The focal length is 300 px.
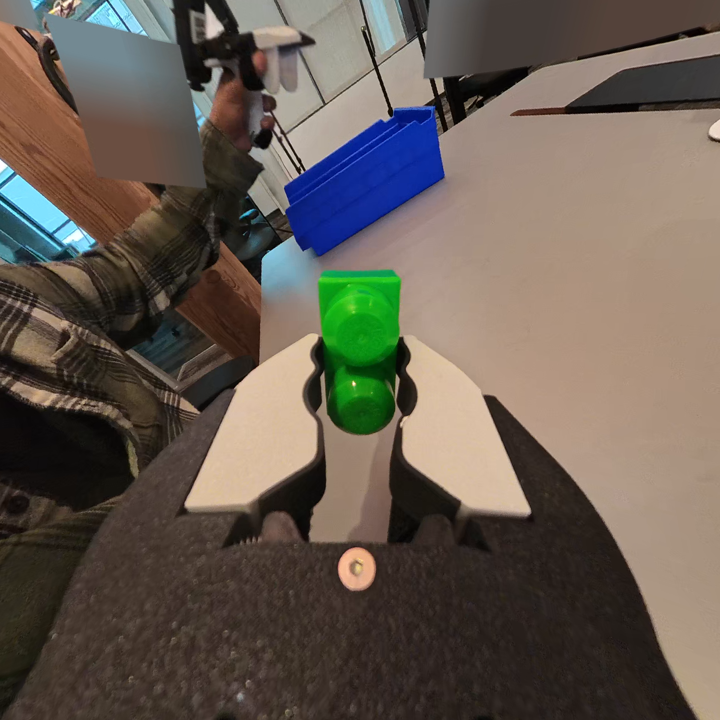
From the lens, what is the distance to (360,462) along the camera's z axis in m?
0.244

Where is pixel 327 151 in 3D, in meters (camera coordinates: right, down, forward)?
(-0.459, -2.981, 4.323)

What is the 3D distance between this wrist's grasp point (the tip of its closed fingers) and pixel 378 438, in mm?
131

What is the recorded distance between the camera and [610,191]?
1.005 ft

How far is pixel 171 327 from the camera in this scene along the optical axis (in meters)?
3.394

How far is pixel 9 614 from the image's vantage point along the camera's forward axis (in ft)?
0.538

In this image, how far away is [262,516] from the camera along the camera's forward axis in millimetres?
63

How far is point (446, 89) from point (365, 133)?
2.575ft

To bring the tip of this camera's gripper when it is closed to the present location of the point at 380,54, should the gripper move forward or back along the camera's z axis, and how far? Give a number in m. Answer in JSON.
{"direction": "forward", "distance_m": 3.824}

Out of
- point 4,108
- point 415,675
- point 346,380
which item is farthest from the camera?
point 4,108

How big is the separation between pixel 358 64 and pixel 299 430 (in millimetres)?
5513

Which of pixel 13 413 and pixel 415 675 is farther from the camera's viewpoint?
pixel 13 413

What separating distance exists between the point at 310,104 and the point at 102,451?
5237mm

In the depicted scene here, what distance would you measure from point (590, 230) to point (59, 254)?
516.7cm

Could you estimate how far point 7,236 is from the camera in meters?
3.210

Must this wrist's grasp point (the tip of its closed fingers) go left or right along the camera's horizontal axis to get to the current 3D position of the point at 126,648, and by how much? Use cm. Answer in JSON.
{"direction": "left", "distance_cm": 3.1}

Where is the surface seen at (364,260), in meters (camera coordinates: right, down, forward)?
(0.007, -0.156, 0.477)

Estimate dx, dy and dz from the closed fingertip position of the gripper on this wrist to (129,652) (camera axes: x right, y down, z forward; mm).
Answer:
(-31, 48, -103)

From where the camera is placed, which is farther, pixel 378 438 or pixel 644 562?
pixel 378 438

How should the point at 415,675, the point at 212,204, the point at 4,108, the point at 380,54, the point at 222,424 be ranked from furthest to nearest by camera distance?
the point at 380,54 > the point at 4,108 > the point at 212,204 > the point at 222,424 > the point at 415,675

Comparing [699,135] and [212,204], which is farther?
[212,204]

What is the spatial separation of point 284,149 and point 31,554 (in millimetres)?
4771

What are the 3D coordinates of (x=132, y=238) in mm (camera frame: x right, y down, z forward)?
(-344, -183, 456)

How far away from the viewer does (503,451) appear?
0.245 feet

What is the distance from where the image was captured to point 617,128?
375 millimetres

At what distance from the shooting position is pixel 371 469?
9.23 inches

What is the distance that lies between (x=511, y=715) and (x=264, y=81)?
22.54 inches
